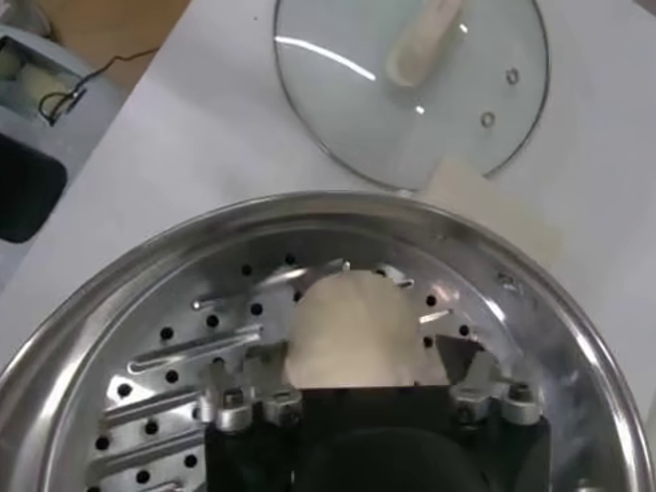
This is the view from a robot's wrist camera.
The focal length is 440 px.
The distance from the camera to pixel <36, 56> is 92.4cm.
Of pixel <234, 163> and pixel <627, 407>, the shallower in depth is pixel <627, 407>.
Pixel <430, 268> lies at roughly 26.1cm from the camera.
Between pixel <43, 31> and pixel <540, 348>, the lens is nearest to pixel <540, 348>.
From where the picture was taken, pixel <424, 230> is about 23.8cm away.
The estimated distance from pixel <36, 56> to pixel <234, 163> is 78.9cm.
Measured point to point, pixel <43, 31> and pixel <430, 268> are 124.8cm apart.
